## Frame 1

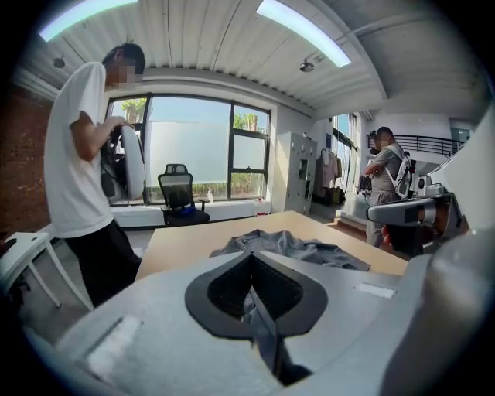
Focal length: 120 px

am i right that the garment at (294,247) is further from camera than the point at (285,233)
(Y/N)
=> N
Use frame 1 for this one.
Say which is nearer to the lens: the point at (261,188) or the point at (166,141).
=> the point at (166,141)
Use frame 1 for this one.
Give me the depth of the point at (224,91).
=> 1.7 metres
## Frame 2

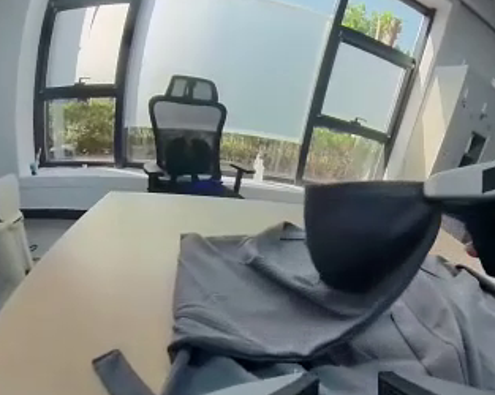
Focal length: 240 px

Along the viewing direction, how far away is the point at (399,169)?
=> 2.0 metres
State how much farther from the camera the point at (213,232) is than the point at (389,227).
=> 0.3 metres
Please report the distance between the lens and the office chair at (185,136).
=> 1.7 metres
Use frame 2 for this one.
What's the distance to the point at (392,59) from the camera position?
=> 2.0 metres
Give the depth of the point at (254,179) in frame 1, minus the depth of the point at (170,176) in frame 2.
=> 0.9 metres
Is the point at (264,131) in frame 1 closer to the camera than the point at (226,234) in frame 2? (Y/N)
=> N
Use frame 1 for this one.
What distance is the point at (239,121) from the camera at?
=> 2.2 metres
